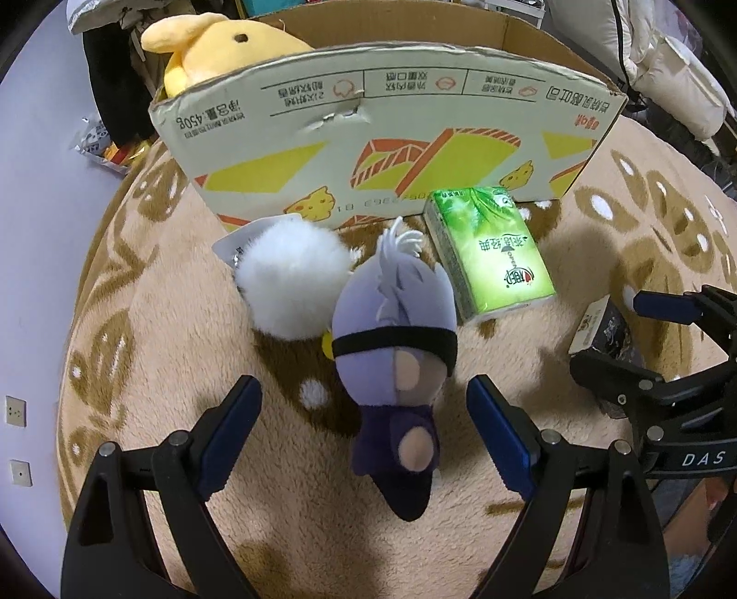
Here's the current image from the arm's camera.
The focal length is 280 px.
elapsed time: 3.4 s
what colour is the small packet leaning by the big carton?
it's mostly bright green.
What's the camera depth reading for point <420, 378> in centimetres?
8.8 cm
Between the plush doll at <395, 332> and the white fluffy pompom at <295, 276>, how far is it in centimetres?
5.2 cm
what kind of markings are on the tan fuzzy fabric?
it has darker brown blotchy shapes with small white spots.
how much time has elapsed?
3.4 seconds have elapsed.
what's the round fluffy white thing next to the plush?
it looks like a fluffy pompom with a tag on it.
